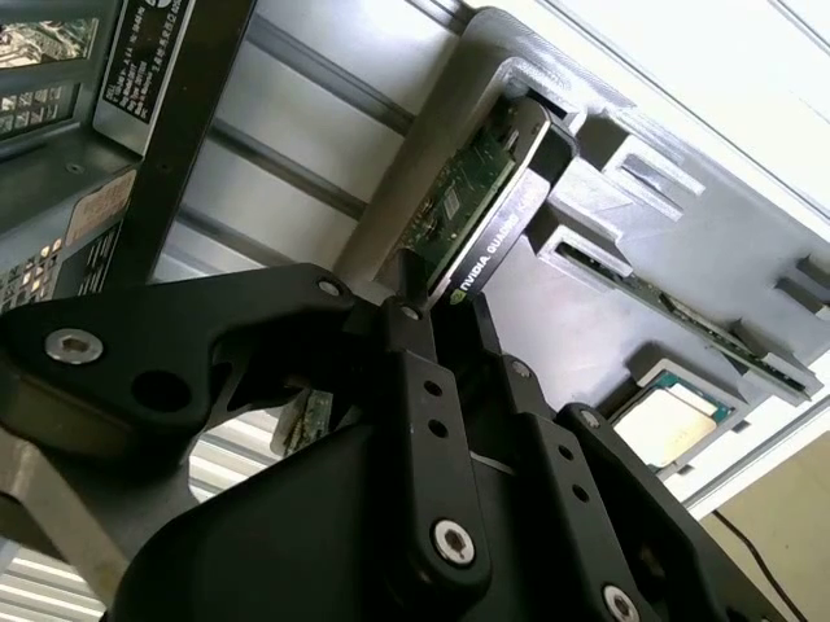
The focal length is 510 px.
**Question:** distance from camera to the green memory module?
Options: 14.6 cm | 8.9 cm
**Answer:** 14.6 cm

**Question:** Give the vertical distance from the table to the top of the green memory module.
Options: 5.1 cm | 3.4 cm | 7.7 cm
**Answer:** 7.7 cm

